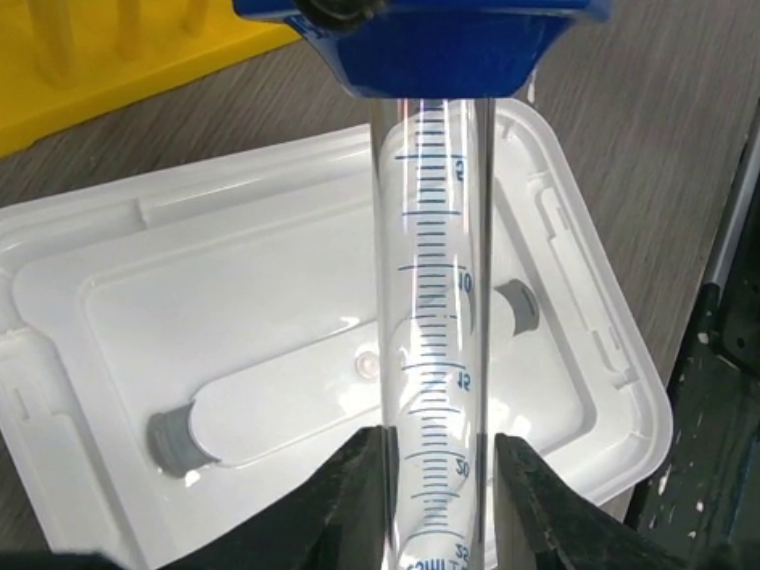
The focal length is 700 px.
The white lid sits 8 inches from the gripper's fingertips.
